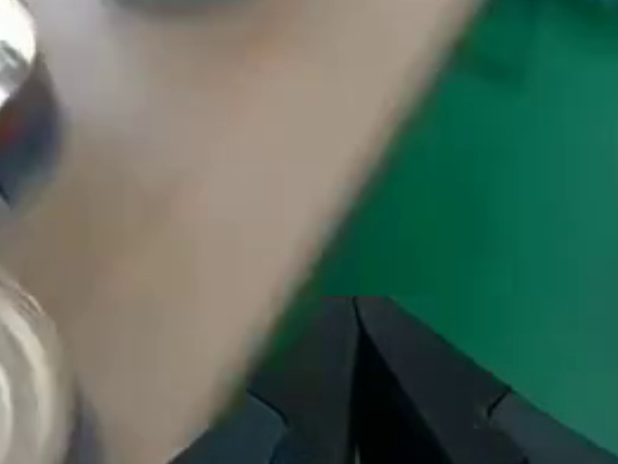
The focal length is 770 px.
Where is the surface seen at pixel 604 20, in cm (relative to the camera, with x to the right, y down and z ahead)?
(18.6, -13.4, 48.0)

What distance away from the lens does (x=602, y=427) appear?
338mm

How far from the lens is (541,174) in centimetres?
41.6

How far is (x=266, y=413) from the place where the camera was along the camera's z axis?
0.229 feet

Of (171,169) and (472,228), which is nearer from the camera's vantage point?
(171,169)

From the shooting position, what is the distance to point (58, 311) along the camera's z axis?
0.711ft

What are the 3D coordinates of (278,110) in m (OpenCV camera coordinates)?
(-0.011, -0.041, 0.256)

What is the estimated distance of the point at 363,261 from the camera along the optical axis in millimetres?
393

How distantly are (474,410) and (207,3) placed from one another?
0.823ft

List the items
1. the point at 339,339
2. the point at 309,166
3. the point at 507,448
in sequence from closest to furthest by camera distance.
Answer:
the point at 507,448, the point at 339,339, the point at 309,166

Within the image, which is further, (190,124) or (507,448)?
(190,124)

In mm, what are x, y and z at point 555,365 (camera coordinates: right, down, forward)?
(112, 61, 355)

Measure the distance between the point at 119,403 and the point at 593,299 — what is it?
254 millimetres

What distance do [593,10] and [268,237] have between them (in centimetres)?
35.1

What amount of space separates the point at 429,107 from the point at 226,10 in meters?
0.189

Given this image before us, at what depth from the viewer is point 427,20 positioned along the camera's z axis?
27.8cm

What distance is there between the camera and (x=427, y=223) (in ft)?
1.321

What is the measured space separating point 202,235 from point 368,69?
8.5 centimetres

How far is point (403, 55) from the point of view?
268 mm

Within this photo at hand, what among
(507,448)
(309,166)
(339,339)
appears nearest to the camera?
(507,448)

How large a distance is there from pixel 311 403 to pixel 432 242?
330 mm

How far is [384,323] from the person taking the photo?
93 millimetres
